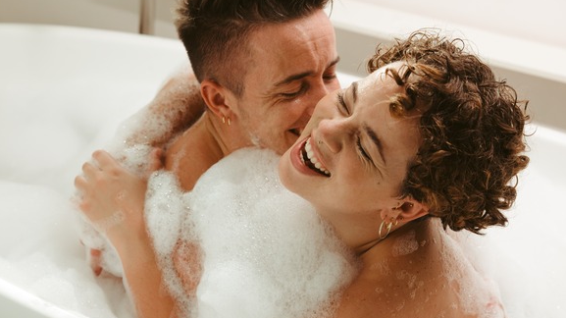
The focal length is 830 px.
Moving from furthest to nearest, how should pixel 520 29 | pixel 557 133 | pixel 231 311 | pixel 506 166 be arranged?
pixel 520 29, pixel 557 133, pixel 231 311, pixel 506 166

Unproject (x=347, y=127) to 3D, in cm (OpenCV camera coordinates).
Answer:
(10, -5, 131)

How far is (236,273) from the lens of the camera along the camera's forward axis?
153cm

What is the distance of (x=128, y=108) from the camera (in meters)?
2.26

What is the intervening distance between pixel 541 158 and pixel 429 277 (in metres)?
0.80

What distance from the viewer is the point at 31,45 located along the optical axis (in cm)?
233

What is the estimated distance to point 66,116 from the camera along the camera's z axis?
2.28 m

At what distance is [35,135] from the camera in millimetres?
2230

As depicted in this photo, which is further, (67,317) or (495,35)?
(495,35)

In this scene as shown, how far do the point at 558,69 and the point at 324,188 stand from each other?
1133 millimetres

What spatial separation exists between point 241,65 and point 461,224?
1.78 feet

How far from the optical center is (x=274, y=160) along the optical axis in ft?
5.57

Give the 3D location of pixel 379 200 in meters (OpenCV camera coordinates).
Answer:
(0.16, 0.07, 1.34)

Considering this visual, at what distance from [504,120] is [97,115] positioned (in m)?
1.33

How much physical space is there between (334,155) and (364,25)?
44.6 inches

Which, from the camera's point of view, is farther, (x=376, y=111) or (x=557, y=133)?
(x=557, y=133)

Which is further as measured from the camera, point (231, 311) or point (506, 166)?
point (231, 311)

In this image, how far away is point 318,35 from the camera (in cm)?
156

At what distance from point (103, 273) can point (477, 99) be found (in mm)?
922

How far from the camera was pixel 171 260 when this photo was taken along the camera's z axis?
1647mm

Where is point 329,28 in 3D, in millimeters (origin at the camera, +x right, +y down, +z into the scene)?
(89, -250, 1593)

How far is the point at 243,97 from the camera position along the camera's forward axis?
1.62m

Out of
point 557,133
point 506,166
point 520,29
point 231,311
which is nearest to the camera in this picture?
point 506,166
